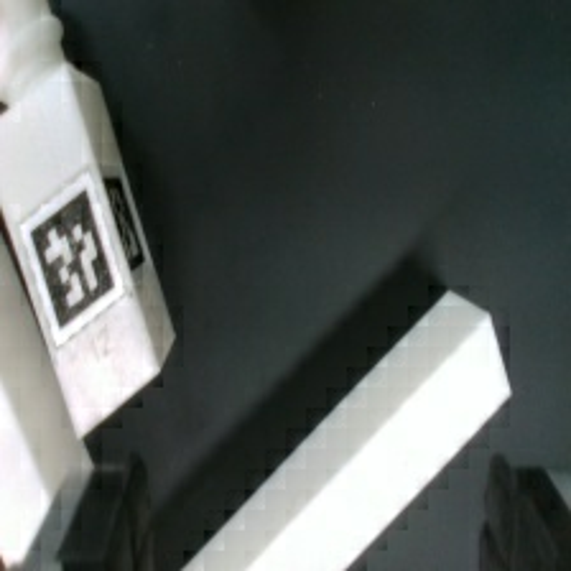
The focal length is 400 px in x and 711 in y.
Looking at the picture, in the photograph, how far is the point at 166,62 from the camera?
0.155 metres

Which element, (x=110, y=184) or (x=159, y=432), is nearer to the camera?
(x=110, y=184)

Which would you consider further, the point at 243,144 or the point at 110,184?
the point at 243,144

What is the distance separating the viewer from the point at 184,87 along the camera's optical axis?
6.16 inches

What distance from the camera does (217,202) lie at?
0.161 metres

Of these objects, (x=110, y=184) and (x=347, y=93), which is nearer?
(x=110, y=184)

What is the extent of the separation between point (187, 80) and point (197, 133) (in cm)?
1.2

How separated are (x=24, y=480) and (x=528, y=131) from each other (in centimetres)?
20.6

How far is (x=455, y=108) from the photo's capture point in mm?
169

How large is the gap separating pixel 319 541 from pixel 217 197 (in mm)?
84

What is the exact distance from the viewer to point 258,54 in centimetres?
15.8

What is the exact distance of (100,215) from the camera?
0.129 m

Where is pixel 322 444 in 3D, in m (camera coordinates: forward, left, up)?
(0.158, -0.013, -0.036)

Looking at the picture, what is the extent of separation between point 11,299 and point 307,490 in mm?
110

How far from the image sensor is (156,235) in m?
0.160

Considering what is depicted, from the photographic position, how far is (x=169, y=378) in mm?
164

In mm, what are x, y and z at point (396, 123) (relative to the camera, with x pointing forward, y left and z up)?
(167, -44, 37)

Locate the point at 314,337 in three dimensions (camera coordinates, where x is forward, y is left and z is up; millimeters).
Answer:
(170, -11, -14)

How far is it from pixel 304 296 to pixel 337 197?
0.027m

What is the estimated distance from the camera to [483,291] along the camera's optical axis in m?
0.176

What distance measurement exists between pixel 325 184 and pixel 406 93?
0.130 feet
